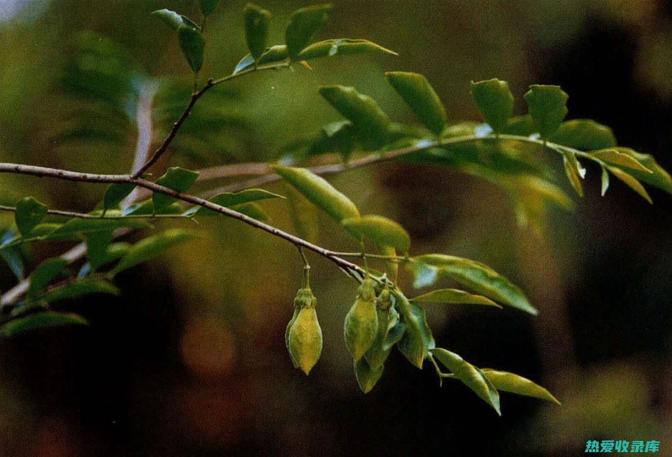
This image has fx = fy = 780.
Does the hanging fruit capsule near column 304, row 332 measure less than 0.03 metres from side to side? Return a boolean. Answer: true
How long do you think the hanging fruit capsule near column 304, row 332 is? Give it in m. Roughly is fine. Answer: It's 0.03 metres long.
I'd like the real length of the green leaf near column 470, row 278, please. Give it in m. Roughly is fine. Answer: Looks like 0.05 metres.
